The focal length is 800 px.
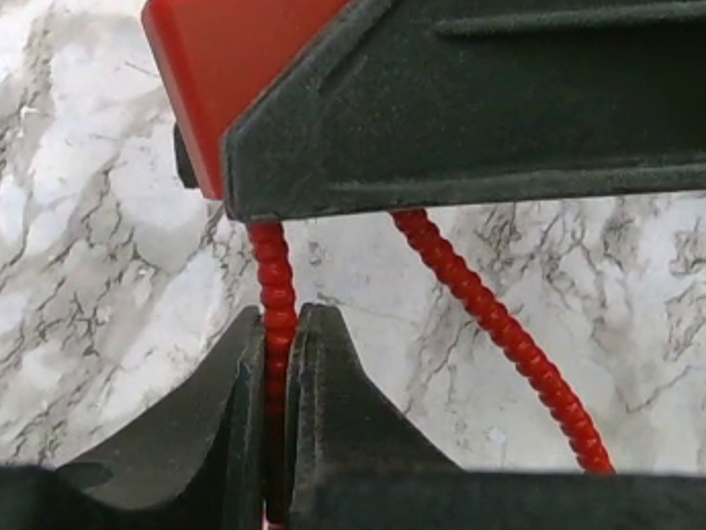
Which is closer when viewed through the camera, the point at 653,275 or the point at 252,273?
the point at 252,273

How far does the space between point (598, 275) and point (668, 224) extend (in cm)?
4.9

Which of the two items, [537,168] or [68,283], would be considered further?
[68,283]

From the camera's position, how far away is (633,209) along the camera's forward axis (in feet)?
1.228

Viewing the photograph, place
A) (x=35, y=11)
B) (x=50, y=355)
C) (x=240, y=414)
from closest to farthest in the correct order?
1. (x=240, y=414)
2. (x=50, y=355)
3. (x=35, y=11)

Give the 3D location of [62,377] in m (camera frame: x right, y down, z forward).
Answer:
(-0.106, 0.041, 0.290)

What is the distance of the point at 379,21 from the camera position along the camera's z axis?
10.4 centimetres

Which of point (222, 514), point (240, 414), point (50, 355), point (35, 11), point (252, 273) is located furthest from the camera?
point (35, 11)

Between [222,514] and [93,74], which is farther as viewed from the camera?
[93,74]

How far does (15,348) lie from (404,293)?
152mm

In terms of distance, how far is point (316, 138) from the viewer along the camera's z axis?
10.3cm

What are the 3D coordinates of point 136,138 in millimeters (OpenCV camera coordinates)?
(-92, -54, 334)

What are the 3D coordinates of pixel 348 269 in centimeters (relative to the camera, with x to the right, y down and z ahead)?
(-0.2, 0.1, 33.1)

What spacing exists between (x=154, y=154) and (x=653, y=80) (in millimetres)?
252

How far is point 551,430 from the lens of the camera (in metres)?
0.323

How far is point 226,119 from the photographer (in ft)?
0.384

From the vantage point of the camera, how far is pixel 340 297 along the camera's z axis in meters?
0.326

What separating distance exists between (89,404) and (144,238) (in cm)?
6.8

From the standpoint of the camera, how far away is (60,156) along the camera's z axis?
32.3 cm

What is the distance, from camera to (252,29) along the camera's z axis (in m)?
0.115

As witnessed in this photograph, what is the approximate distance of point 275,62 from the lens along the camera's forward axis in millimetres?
117

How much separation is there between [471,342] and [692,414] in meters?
0.098

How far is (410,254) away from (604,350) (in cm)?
9.1
